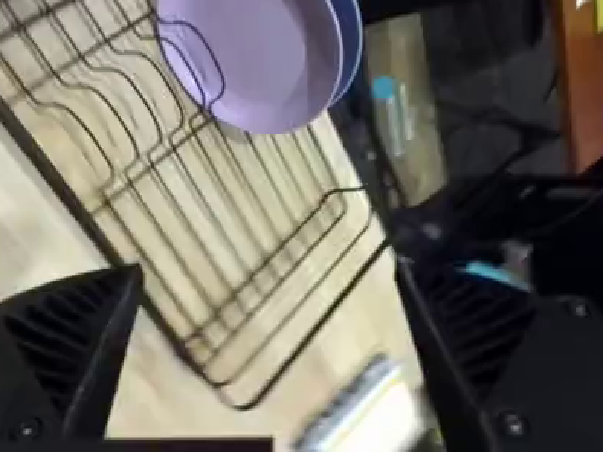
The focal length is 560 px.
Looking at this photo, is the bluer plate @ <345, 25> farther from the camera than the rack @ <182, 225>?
Nope.
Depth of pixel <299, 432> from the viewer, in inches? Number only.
26.3
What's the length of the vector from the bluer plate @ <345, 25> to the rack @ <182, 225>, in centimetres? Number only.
24.0
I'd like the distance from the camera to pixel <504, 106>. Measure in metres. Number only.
2.732
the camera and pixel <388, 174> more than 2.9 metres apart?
Nope.
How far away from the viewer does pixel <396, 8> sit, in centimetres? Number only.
171.3
